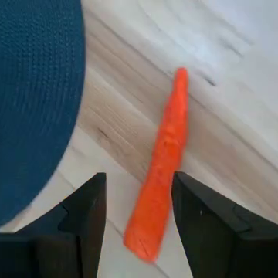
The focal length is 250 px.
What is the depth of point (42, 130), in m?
0.217
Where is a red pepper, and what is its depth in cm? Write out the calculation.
Pixel: (167, 165)
Edge pixels: (138, 257), (184, 68)
Size in the image = √((184 - 138)² + (257 - 68)²) = 195 px
Real size ≈ 13.9 cm
Depth = focal length · real size / size in the image = 250 · 13.9 / 195 = 17.8 cm
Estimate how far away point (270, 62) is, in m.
0.170
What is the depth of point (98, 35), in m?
0.196
